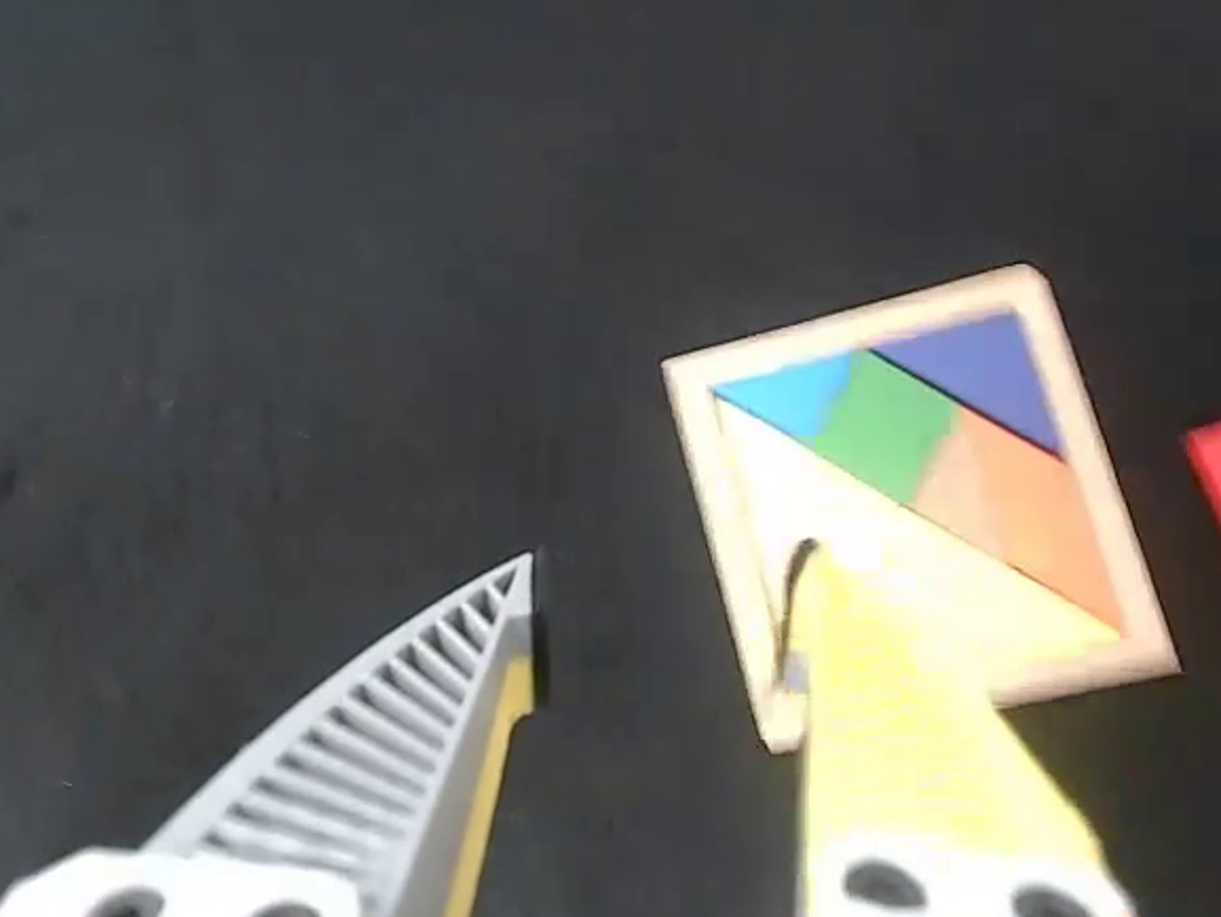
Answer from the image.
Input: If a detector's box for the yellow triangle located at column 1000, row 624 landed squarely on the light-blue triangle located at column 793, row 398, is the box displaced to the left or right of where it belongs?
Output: left
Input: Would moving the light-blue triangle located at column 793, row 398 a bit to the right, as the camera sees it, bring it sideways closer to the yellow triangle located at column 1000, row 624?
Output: yes
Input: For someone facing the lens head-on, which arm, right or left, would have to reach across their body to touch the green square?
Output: right
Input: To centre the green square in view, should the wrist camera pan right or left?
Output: right
